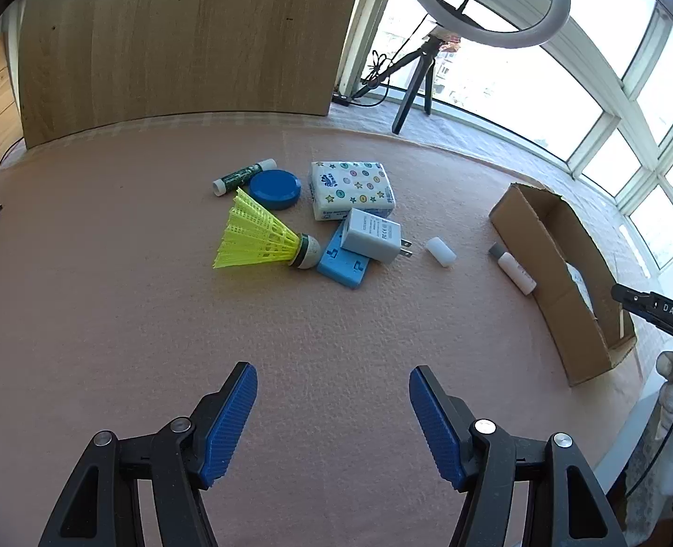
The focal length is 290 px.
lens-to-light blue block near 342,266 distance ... 23.3 centimeters
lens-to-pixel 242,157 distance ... 29.8 centimeters
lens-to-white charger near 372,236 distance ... 23.2 centimeters
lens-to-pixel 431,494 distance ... 15.0 centimeters
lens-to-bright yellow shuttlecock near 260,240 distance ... 19.2 centimeters
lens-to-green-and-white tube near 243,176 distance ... 25.9 centimeters
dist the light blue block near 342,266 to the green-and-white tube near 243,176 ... 13.3 centimeters
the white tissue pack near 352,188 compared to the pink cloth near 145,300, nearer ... The pink cloth
